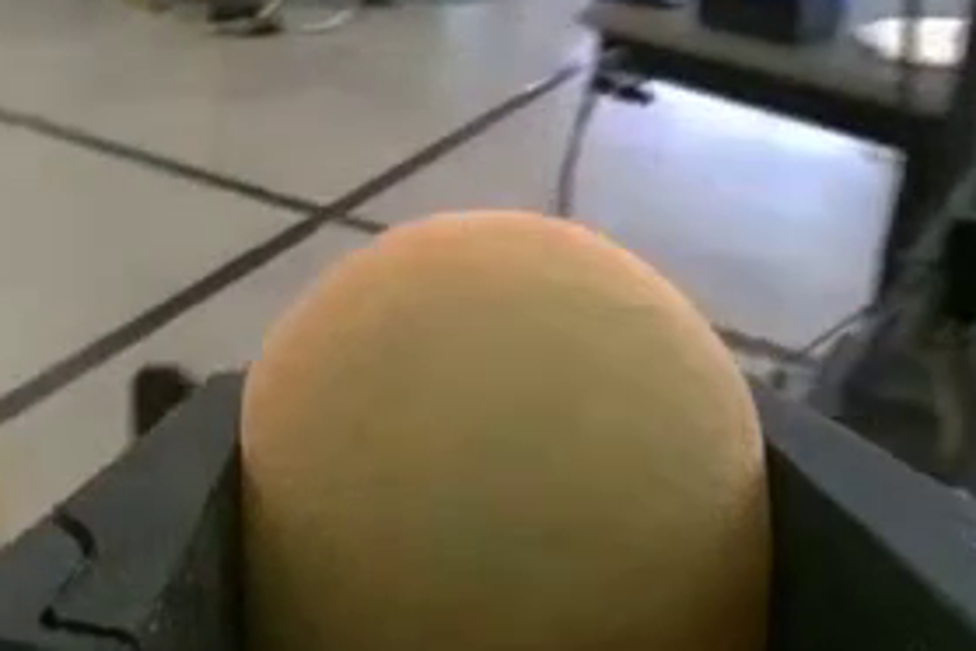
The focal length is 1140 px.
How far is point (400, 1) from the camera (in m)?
5.010
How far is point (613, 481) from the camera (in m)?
0.080
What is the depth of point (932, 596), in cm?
6.6
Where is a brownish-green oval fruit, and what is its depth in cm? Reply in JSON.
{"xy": [501, 439], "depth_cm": 8.0}
